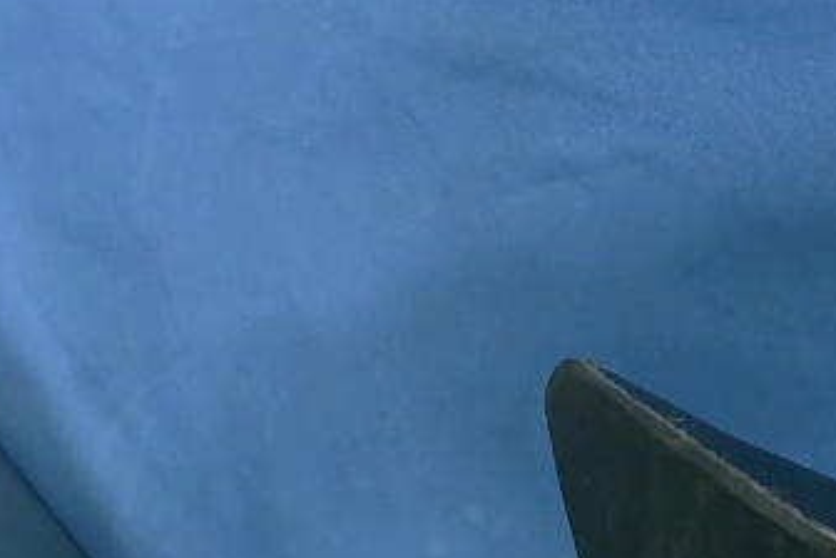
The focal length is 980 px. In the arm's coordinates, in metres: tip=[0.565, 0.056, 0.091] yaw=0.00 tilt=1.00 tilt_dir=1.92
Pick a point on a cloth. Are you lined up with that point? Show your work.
Cloth: at (441, 26)
Going straight down, the gripper lands at: (409, 361)
Error right in the image ≈ 0.009 m
Error up in the image ≈ 0.069 m
Image right, in the arm's axes = (cos(yaw), sin(yaw)) = (cos(0.00), sin(0.00)) = (1.000, 0.000)
Image up, in the arm's axes = (-sin(yaw), cos(yaw)) = (0.000, 1.000)
Move = error right * image right + error up * image up = 0.009 * (1.000, 0.000) + 0.069 * (0.000, 1.000) = (0.009, 0.069) m
Goal = tip + move = (0.565, 0.056) + (0.009, 0.069) = (0.574, 0.125) m
Distance to move = sqrt(0.009^2 + 0.069^2) = 0.070 m
Lined up (within 0.02 m)? 0.070 >= 0.02, so no
